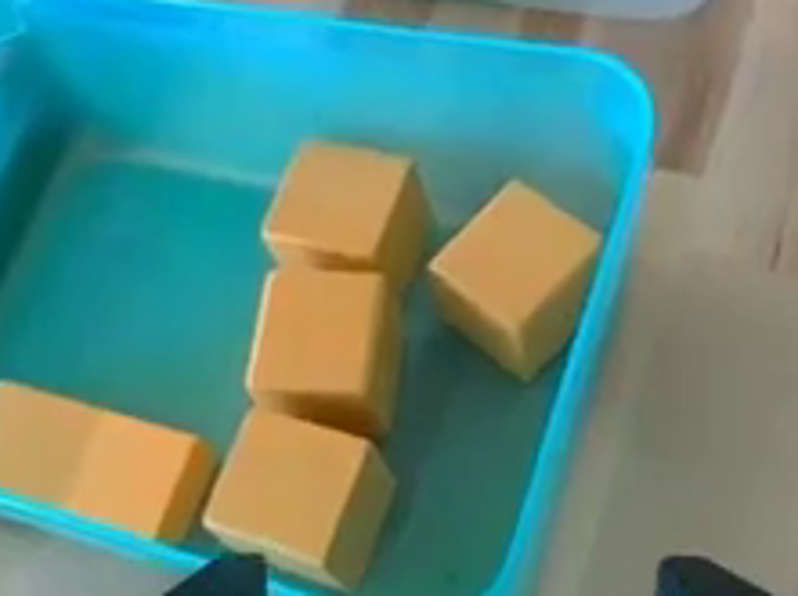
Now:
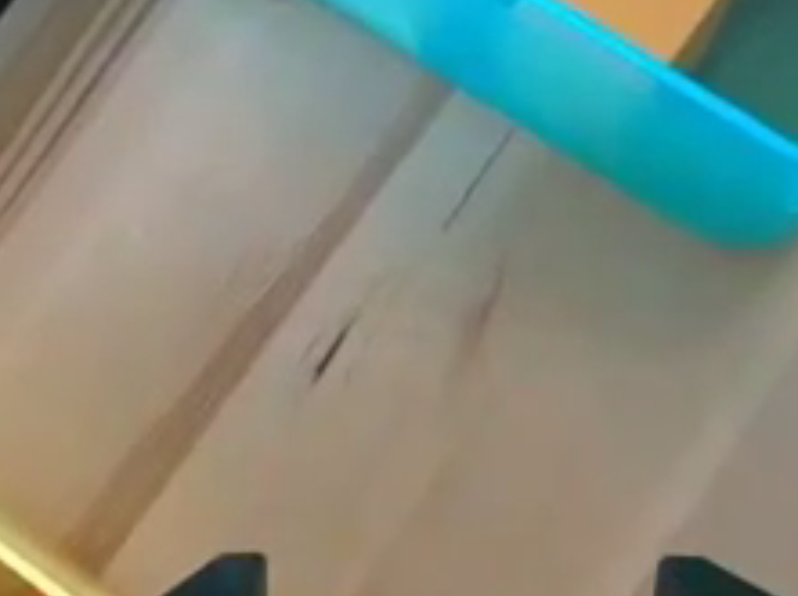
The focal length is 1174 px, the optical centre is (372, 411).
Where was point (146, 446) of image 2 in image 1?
out of view
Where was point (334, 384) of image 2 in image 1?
out of view
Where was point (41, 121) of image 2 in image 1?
out of view
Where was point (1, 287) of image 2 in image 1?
out of view
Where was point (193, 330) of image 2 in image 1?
out of view
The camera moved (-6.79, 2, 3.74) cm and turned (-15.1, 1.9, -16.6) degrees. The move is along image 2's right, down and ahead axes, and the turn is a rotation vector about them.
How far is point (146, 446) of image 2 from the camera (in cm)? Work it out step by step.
Match in image 1: out of view, so can't triangulate
Estimated depth ~ 24.0 cm
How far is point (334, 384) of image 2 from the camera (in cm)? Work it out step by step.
Match in image 1: out of view, so can't triangulate
Estimated depth ~ 23.8 cm
